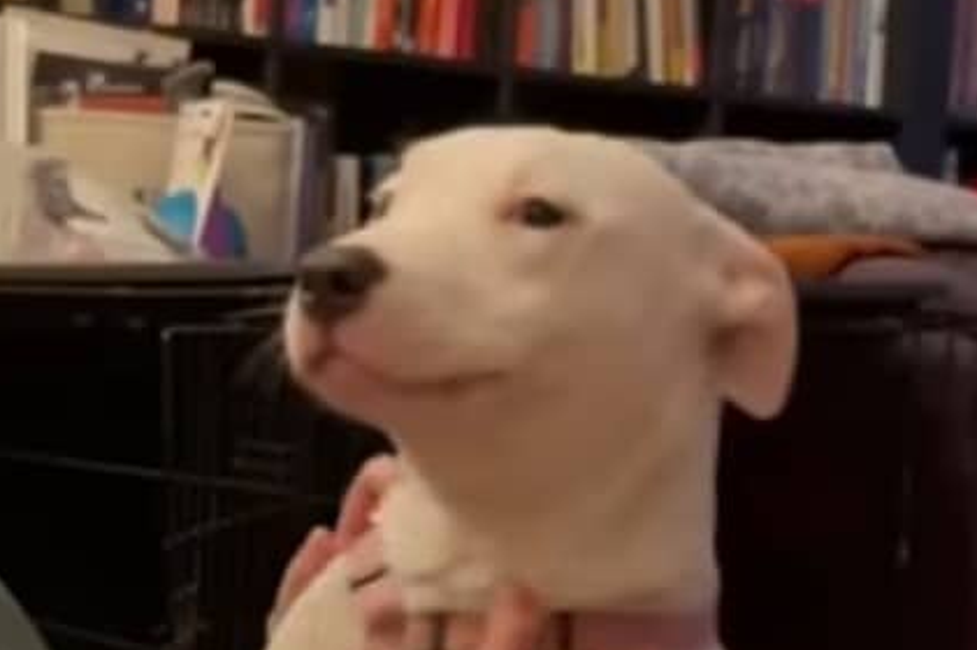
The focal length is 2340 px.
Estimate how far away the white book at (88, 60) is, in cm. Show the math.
Endpoints: (0, 58), (188, 58)
Actual size: about 22.0 cm
Size in the image = 188 - 0 = 188 px
Distance = focal length * actual size / size in the image = 2340 * 22.0 / 188 = 273.8 cm
